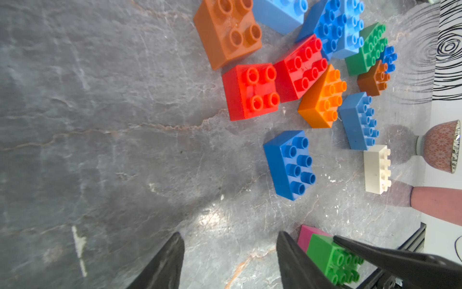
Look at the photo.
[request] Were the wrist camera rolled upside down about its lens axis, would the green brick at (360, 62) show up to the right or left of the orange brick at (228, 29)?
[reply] left
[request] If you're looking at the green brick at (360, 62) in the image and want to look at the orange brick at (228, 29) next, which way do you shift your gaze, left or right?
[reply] left
